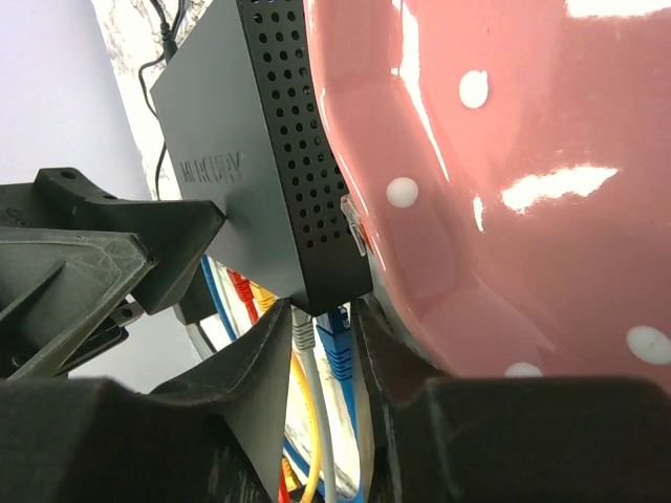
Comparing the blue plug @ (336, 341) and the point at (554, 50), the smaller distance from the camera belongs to the point at (554, 50).
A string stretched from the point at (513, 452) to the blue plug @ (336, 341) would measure 0.12 m.
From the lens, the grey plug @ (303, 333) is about 0.16 m away.
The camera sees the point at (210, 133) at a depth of 0.16 m.
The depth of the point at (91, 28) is 0.51 m.
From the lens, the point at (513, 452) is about 0.03 m away.
